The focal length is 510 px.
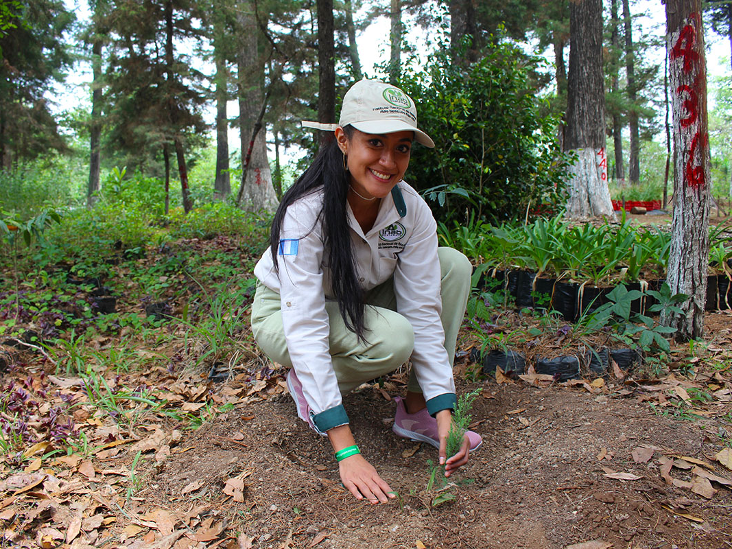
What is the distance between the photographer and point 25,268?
4.28 metres

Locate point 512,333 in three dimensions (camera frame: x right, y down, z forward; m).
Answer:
(0.78, 0.31, 2.74)

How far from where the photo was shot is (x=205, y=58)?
10864 mm

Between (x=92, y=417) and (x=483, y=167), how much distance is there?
3.28m

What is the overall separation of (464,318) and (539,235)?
2.77 feet

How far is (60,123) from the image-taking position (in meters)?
12.0

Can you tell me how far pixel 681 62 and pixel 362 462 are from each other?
229 centimetres

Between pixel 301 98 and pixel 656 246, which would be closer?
pixel 656 246

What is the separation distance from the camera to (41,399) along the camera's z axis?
2.44 meters

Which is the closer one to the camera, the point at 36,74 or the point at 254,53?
the point at 36,74

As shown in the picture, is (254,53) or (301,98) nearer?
(301,98)

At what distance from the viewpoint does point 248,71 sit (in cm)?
807

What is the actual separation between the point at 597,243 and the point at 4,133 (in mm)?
10501

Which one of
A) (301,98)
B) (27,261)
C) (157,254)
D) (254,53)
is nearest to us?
(27,261)

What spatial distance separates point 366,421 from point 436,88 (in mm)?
3044

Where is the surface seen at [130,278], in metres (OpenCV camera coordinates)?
(-2.18, 0.03, 4.65)

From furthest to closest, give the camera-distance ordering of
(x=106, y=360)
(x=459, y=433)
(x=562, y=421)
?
(x=106, y=360) > (x=562, y=421) > (x=459, y=433)

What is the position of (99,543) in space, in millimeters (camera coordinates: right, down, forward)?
(-769, 777, 1449)

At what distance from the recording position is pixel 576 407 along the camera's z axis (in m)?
2.13

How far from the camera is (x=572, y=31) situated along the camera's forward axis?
848 centimetres

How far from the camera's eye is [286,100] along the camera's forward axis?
833 centimetres

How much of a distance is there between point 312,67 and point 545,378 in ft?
24.9

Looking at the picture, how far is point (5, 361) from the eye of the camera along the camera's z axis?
9.08ft
